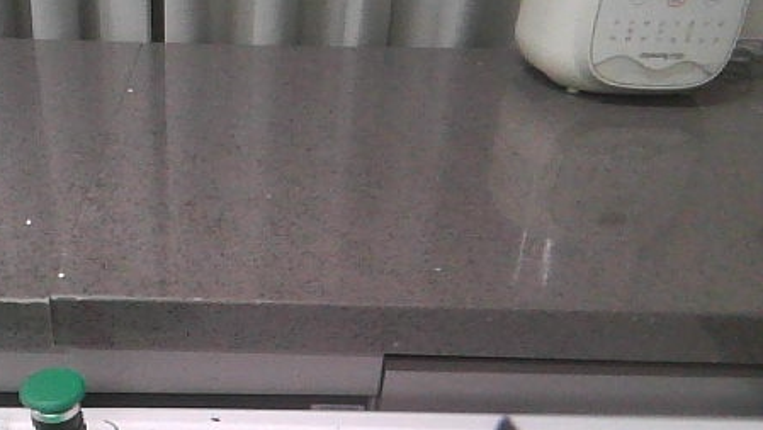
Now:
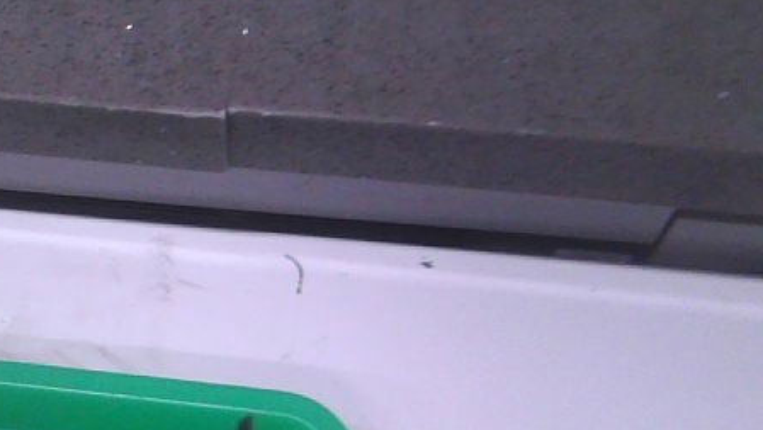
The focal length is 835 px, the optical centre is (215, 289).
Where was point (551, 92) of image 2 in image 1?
[277, 280]
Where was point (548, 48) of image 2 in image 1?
[274, 257]
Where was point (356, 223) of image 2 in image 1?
[158, 395]
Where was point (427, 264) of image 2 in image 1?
[215, 419]
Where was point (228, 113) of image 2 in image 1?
[51, 299]
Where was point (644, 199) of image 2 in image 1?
[351, 349]
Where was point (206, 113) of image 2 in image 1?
[35, 299]
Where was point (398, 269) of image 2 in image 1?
[191, 423]
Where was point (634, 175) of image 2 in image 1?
[339, 330]
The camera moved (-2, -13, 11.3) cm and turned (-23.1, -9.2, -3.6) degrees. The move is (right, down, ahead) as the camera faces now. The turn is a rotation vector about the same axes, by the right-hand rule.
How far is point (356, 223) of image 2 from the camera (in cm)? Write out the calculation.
Match in image 1: (158, 395)
Lens distortion: small
Corrected for the turn = (158, 395) rotated by (23.1, 9.2, 3.6) degrees = (299, 51)
Parallax in y = 51 - 223 = -172 px
Pixels from centre = 51 - 289 = -238 px
Depth = (focal length · move down - pixels from centre · move ahead) / parallax = (835 · (-13) - (-238) · 11.3) / (-172) = (-10855 - (-2689.4)) / (-172) = -8165.6 / (-172) = 47.5 cm
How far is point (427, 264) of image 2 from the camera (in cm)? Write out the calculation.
Match in image 1: (215, 419)
Lens distortion: small
Corrected for the turn = (215, 419) rotated by (23.1, 9.2, 3.6) degrees = (356, 80)
Parallax in y = 80 - 264 = -184 px
Pixels from centre = 80 - 289 = -209 px
Depth = (focal length · move down - pixels from centre · move ahead) / parallax = (835 · (-13) - (-209) · 11.3) / (-184) = (-10855 - (-2361.7)) / (-184) = -8493.3 / (-184) = 46.2 cm
